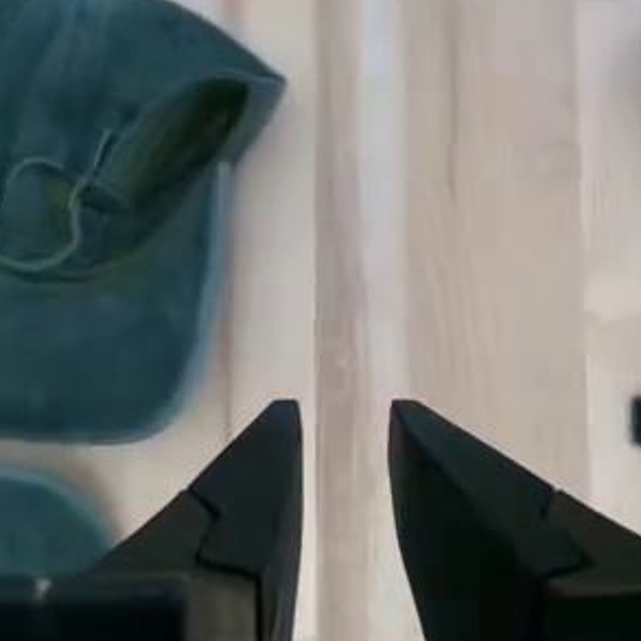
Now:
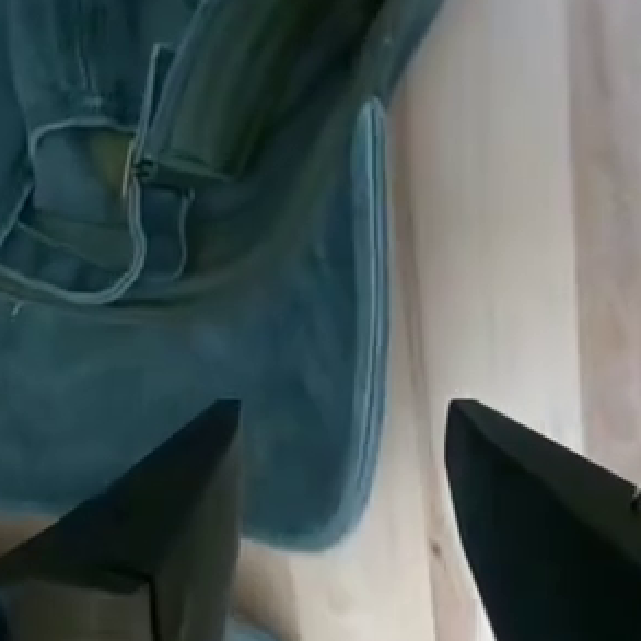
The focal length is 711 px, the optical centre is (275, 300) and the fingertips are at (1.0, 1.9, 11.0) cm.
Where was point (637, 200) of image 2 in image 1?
[347, 251]
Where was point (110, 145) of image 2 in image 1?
[59, 181]
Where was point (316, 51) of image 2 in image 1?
[188, 154]
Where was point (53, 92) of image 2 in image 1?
[45, 140]
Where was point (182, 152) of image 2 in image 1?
[115, 186]
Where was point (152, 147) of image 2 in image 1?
[97, 181]
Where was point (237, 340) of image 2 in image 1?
[122, 299]
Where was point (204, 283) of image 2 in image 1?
[102, 268]
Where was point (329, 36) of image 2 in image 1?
[197, 147]
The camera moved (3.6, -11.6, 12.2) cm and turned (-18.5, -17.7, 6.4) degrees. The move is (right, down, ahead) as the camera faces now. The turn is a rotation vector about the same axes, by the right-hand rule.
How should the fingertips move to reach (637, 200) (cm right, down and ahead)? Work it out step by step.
In image 1: (347, 251)
Lens distortion: small
With the camera's turn undone = (347, 251) rotated by (18.5, 17.7, -6.4) degrees = (581, -34)
Shift in y = -34 - 200 = -234 px
Pixels from centre = -34 - 300 = -334 px
Depth = (focal length * move down - pixels from centre * move ahead) / shift = (711 * (-11.6) - (-334) * 12.2) / (-234) = (-8247.6 - (-4074.8)) / (-234) = -4172.8 / (-234) = 17.8 cm
Right of the camera = (x - centre x) * depth / focal length = (637 - 275) * 17.8 / 711 = 9.1 cm
Down from the camera = (y - centre y) * depth / focal length = (200 - 300) * 17.8 / 711 = -2.5 cm
From the fingertips = (right, down, depth) - fingertips = (9.1, -2.5, 17.8) - (1.0, 1.9, 11.0) = (8.1, -4.4, 6.8) cm
If I closed now, would that point be between the fingertips? no
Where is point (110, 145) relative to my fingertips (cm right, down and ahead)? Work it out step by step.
In image 1: (59, 181)
Lens distortion: small
With the camera's turn undone = (59, 181) rotated by (18.5, 17.7, -6.4) degrees = (250, -51)
Shift in y = -51 - 145 = -196 px
Pixels from centre = -51 - 300 = -351 px
Depth = (focal length * move down - pixels from centre * move ahead) / shift = (711 * (-11.6) - (-351) * 12.2) / (-196) = (-8247.6 - (-4282.2)) / (-196) = -3965.4 / (-196) = 20.2 cm
Right of the camera = (x - centre x) * depth / focal length = (110 - 275) * 20.2 / 711 = -4.7 cm
Down from the camera = (y - centre y) * depth / focal length = (145 - 300) * 20.2 / 711 = -4.4 cm
From the fingertips = (right, down, depth) - fingertips = (-4.7, -4.4, 20.2) - (1.0, 1.9, 11.0) = (-5.7, -6.3, 9.2) cm
If I closed now, would that point be between the fingertips? no
